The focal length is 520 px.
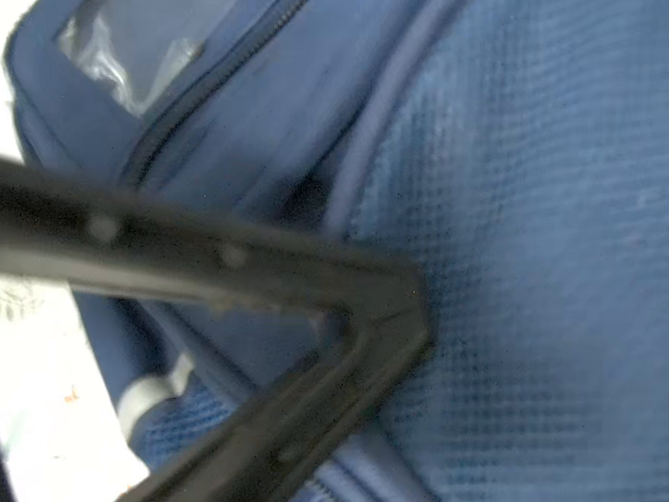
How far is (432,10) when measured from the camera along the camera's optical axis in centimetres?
10.0

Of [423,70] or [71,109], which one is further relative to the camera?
[71,109]

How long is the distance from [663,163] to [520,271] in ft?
0.088

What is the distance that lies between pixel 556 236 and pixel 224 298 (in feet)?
0.166

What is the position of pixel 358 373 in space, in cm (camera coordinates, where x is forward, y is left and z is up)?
(8.1, -0.4, -1.8)

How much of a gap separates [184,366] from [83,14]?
0.418 ft

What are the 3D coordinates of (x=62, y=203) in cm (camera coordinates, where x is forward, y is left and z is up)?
(6.3, 2.7, 0.4)

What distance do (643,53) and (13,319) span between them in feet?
1.124

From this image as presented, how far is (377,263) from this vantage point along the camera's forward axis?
0.272 ft

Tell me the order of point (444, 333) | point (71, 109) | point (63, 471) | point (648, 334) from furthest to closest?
1. point (63, 471)
2. point (71, 109)
3. point (444, 333)
4. point (648, 334)

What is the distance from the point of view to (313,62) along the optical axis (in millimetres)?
118

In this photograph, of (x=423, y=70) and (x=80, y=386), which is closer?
(x=423, y=70)

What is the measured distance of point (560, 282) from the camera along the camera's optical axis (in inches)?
3.08

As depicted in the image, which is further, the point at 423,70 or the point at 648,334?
the point at 423,70

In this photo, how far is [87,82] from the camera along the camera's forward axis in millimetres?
180

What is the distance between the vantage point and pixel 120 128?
0.520ft

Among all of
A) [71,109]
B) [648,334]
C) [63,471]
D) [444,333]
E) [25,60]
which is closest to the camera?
[648,334]

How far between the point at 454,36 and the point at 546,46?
0.055ft

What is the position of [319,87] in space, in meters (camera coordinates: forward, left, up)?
(0.114, 0.002, 0.030)

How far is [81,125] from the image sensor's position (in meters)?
0.170

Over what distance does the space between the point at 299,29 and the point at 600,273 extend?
0.086 meters

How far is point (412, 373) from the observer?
0.092 metres

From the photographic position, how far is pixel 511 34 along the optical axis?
0.300 ft
